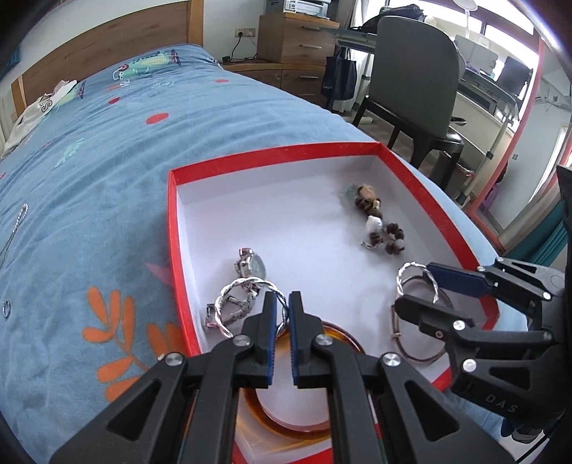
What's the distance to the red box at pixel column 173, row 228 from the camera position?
Roughly 0.123 metres

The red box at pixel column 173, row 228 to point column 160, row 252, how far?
Roughly 0.035 metres

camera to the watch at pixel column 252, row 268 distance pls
Roughly 0.134 metres

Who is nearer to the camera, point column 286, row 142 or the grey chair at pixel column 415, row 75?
Point column 286, row 142

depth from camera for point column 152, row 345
Roughly 0.106 metres

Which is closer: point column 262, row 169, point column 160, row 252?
Point column 160, row 252

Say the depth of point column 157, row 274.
Roughly 0.134 metres

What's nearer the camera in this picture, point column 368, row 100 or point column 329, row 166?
Point column 329, row 166

